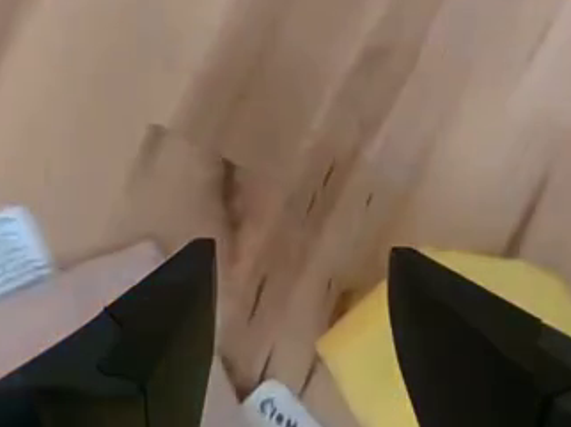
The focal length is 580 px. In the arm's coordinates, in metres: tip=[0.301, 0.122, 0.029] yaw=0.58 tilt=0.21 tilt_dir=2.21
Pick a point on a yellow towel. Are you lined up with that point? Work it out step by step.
Yellow towel: at (371, 364)
Spot straight below the gripper: (294, 207)
Offset right in the picture ≈ 0.023 m
Offset up in the picture ≈ -0.045 m
Picture right, in the arm's axes = (cos(yaw), sin(yaw)) = (cos(0.58), sin(0.58)) = (0.836, 0.548)
Picture up, in the arm's axes = (-sin(yaw), cos(yaw)) = (-0.548, 0.836)
Move = offset right × picture right + offset up × picture up = 0.023 × (0.836, 0.548) + (-0.045) × (-0.548, 0.836) = (0.044, -0.025) m
Target = tip + move = (0.301, 0.122) + (0.044, -0.025) = (0.345, 0.097) m
Length of the move = √(0.044² + (-0.025)²) = 0.051 m
Lined up (within 0.02 m)? 0.051 ≥ 0.02, so no
